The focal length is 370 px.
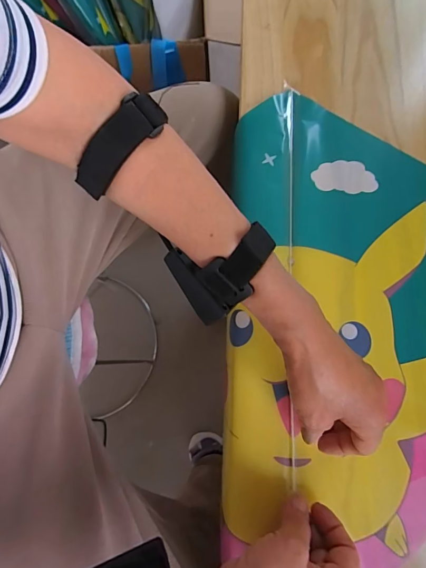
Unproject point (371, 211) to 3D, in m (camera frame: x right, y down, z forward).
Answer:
(0.172, -0.079, 0.403)

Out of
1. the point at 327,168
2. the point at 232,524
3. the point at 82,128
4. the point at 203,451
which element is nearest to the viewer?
the point at 82,128

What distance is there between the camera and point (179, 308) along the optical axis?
0.886 m

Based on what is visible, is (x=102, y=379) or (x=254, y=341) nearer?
(x=254, y=341)

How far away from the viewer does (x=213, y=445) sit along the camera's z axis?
0.775 metres

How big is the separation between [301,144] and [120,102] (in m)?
0.260

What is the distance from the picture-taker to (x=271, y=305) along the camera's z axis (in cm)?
25.5

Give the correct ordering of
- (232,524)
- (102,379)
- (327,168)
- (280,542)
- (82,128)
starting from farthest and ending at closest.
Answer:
(102,379)
(327,168)
(232,524)
(280,542)
(82,128)

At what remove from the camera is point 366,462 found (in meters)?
0.354

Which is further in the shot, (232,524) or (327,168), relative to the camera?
(327,168)

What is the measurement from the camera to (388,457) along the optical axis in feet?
1.164

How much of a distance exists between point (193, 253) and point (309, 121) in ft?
0.875

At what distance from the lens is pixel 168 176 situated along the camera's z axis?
0.765ft

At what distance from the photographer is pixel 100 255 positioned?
430mm

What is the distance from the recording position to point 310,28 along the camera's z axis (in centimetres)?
44.8

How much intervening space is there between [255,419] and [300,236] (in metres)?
0.194

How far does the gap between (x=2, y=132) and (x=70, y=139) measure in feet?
0.122

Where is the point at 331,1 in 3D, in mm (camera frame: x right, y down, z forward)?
(145, -344, 452)

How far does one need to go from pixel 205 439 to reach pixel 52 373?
0.514m

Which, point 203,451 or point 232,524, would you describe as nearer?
point 232,524

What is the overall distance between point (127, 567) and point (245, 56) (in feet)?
1.746

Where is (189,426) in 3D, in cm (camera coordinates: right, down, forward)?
(-5.6, 33.1, 86.2)

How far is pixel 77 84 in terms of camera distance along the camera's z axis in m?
0.206
